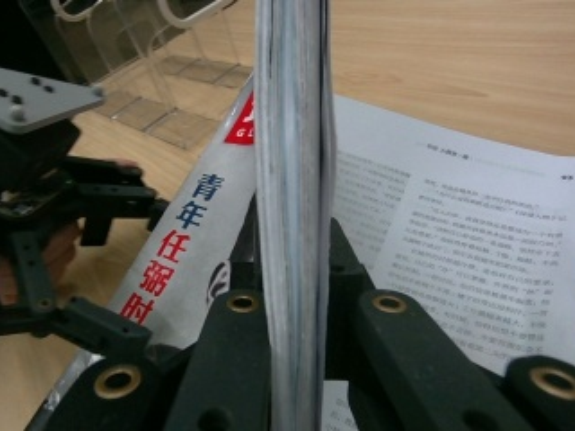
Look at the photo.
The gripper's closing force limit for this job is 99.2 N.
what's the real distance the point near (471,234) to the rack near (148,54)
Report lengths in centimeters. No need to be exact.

~33 cm

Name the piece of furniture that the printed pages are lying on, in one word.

Table

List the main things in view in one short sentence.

A gripper, a thin magazine or booklet seen edge-on, printed reading material, clear stands and a wooden surface are in view.

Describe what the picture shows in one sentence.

Black gripper jaws hold a thin bound publication upright above other printed material on a light wood surface, with another gripper-like device at the left and clear stands behind.

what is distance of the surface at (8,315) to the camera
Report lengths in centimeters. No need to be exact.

~16 cm

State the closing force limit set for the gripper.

The closing force limit is 99.2 N.

